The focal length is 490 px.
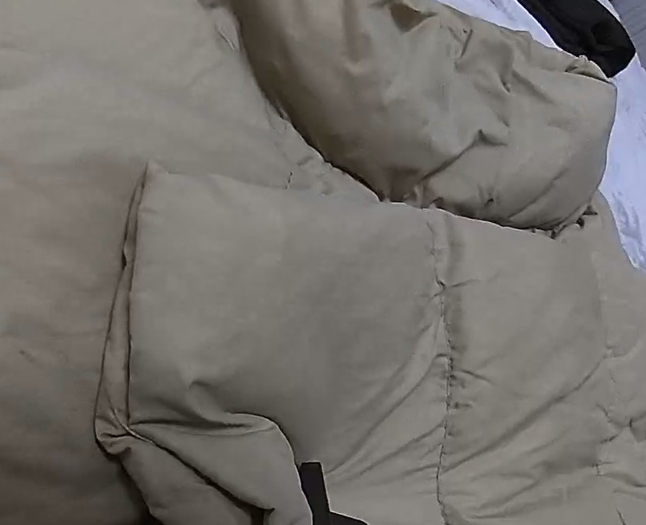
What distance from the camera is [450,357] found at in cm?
13.4

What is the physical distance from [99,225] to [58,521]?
0.057 meters

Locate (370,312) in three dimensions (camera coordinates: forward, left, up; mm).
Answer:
(121, -12, -12)

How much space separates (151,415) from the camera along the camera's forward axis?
0.270 feet

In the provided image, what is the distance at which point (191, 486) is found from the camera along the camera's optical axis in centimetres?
8.0

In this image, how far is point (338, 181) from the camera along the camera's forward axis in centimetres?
16.3

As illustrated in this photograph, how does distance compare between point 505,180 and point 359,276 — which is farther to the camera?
point 505,180

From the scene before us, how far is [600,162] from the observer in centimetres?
22.9

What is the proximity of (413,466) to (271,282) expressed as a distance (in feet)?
0.198

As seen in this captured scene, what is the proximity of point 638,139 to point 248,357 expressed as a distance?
2.180ft

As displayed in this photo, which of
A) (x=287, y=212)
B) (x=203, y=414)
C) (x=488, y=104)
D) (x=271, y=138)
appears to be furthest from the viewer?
(x=488, y=104)

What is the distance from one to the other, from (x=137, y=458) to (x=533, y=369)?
0.123 m

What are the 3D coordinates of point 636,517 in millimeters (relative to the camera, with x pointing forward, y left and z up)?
(170, -147, -105)

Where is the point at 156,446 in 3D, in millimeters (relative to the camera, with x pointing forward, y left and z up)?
(82, 30, -33)

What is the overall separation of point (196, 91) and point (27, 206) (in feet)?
0.186

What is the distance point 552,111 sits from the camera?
0.673 feet

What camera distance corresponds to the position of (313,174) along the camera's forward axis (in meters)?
0.156

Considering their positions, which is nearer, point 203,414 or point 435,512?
point 203,414

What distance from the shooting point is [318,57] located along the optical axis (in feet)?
0.474

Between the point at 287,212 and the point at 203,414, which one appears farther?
the point at 287,212

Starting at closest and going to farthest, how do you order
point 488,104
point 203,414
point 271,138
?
point 203,414
point 271,138
point 488,104

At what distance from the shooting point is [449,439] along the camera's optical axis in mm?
125
